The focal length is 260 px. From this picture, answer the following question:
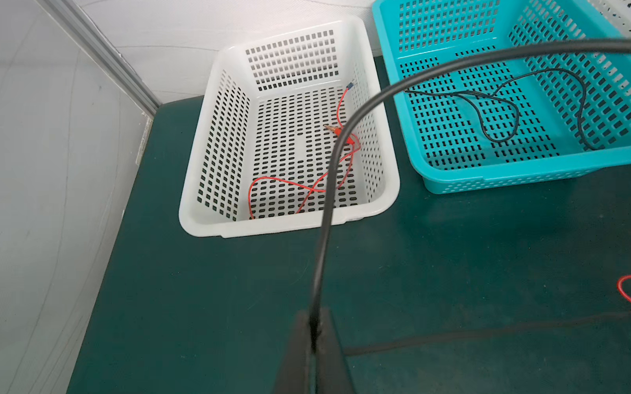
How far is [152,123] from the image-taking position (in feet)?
2.016

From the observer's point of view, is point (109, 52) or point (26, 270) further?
point (109, 52)

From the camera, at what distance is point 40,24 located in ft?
1.297

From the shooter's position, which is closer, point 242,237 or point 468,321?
point 468,321

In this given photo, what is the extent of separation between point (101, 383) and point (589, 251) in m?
0.623

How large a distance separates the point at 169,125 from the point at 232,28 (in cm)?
23.8

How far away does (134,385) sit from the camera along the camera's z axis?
0.351 meters

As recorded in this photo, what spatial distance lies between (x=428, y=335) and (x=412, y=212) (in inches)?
5.56

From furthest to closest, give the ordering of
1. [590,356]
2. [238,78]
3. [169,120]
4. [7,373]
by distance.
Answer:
[169,120] > [238,78] > [7,373] > [590,356]

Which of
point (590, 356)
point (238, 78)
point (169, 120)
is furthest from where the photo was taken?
point (169, 120)

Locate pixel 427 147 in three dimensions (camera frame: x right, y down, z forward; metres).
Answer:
(0.174, -0.073, 0.415)

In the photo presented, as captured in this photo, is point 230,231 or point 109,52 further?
point 109,52

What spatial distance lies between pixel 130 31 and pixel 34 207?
12.91 inches

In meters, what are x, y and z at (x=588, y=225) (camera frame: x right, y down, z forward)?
(0.326, 0.031, 0.328)

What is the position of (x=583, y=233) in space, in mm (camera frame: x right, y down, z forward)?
(317, 39, 325)

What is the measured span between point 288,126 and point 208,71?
0.791 ft

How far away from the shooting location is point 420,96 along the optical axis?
0.456 metres

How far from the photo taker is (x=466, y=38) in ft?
1.568

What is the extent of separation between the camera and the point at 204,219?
34.1cm

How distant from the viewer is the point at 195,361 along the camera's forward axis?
0.350 meters

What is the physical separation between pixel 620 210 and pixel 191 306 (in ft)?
1.825

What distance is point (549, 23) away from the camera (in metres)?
0.380

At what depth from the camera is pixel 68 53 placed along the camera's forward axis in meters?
0.436
